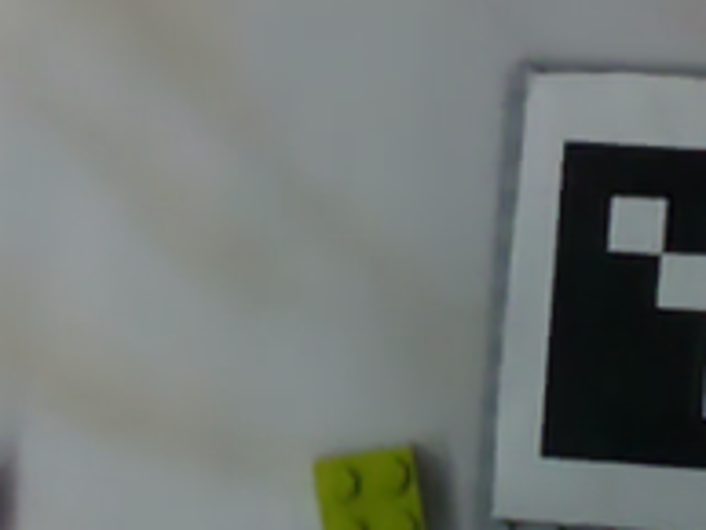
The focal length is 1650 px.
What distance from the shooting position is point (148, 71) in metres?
0.270

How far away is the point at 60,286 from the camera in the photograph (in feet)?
0.882

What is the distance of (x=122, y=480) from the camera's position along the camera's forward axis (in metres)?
0.266

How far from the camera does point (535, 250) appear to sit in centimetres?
26.4

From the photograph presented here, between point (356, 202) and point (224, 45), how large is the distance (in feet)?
0.110

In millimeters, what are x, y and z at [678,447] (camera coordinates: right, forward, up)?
(51, 261, -29)

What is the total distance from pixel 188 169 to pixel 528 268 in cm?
5.7

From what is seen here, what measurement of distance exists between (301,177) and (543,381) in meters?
0.051

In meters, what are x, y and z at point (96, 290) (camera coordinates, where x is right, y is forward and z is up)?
(-0.042, 0.269, -0.004)

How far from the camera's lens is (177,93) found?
27.0 centimetres

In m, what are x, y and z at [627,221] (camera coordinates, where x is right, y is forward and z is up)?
(0.043, 0.264, 0.007)

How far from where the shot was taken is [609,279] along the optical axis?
26.3 cm

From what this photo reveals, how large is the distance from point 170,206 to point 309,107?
1.09 inches

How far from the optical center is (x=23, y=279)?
26.9cm

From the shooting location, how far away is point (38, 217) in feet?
0.885

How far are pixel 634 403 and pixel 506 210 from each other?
1.45 inches

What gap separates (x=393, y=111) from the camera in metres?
0.268

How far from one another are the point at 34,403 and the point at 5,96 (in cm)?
5.1
